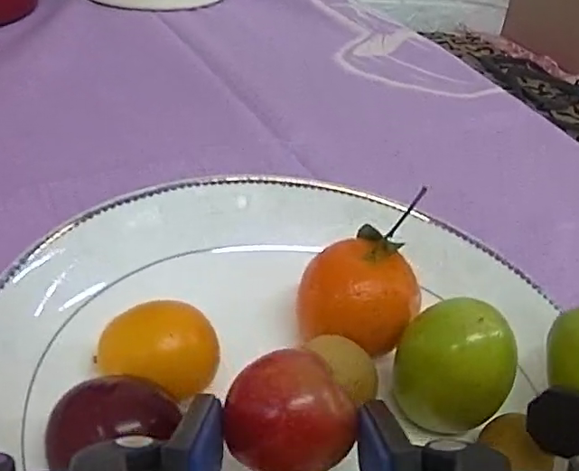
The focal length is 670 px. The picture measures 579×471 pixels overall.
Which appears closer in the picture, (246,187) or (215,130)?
(246,187)

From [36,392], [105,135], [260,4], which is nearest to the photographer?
[36,392]

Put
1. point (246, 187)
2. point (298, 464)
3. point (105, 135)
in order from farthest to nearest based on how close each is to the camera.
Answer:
point (105, 135)
point (246, 187)
point (298, 464)

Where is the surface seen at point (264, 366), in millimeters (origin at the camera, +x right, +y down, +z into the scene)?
(-6, 29, 148)

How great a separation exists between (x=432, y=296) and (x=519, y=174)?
0.505ft

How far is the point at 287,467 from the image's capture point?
0.460ft

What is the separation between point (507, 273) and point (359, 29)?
32.2 centimetres

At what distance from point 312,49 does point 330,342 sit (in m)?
0.31

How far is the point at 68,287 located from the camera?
20.5cm

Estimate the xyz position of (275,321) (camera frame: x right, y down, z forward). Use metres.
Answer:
(-0.005, 0.029, 0.228)

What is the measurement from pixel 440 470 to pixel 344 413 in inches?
1.60

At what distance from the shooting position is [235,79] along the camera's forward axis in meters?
0.40

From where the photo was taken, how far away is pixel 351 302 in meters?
0.20

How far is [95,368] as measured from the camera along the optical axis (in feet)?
0.64

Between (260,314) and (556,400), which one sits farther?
(260,314)

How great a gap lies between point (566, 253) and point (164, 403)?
228mm

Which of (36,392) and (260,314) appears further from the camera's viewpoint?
(260,314)

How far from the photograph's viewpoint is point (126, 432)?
14.8cm

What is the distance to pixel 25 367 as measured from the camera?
18.1 centimetres

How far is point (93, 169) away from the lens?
30.0cm

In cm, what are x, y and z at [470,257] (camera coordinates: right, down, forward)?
(6.7, 0.8, 24.5)

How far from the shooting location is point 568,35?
76.6 centimetres

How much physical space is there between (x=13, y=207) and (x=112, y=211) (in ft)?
0.24
